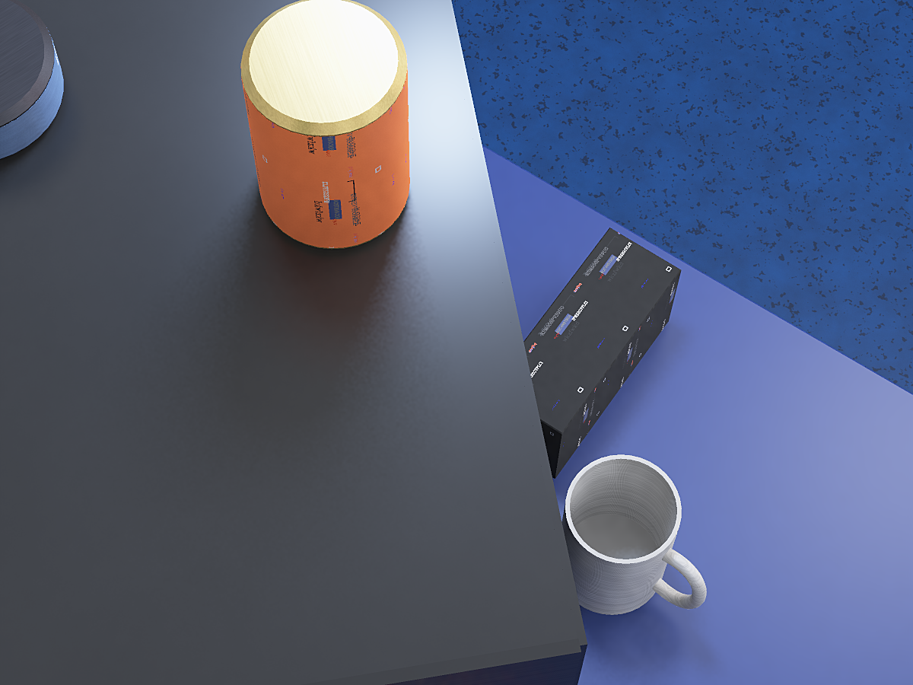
Check whether the distance from the camera to the can near (329,121) is below 100 centimetres. Return a boolean.
true
Check whether the distance from the camera to the box near (596,338) is below 320 centimetres. Return a boolean.
true
Check whether the distance from the camera to the mug near (625,527) is below 200 centimetres. Return a boolean.
true
Check whether the distance from the camera to the spot at pixel (659,235) is below 150 centimetres. Return a boolean.
false
Check whether the distance from the camera to the spot at pixel (463,452) is below 47 centimetres. Return a boolean.
false
Check whether the distance from the camera to the spot at pixel (256,433) is below 60 centimetres. Return a boolean.
false
If I'm looking through this camera, how far away is the spot at pixel (653,238)? (Unit: centimeters) Roughly is fine. Reply in plain English.
The depth is 229 centimetres.
Looking at this photo, what's the depth of the spot at pixel (653,240)? (Unit: centimeters) Roughly is fine. Reply in plain English.
I'd estimate 229 centimetres.
